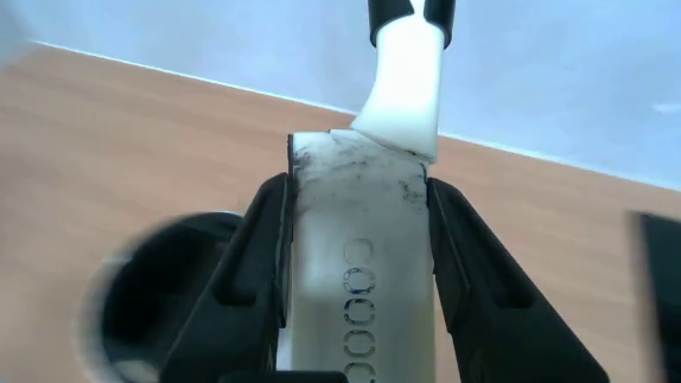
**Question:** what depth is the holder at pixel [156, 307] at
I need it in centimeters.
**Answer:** 28.5

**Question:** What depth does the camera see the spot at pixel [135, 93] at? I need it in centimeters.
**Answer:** 84.7

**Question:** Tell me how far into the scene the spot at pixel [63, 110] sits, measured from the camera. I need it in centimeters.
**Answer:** 85.2

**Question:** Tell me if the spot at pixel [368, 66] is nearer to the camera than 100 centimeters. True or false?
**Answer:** true

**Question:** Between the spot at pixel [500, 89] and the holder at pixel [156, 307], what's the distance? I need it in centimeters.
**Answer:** 55.9

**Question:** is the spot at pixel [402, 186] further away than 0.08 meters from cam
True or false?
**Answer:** true

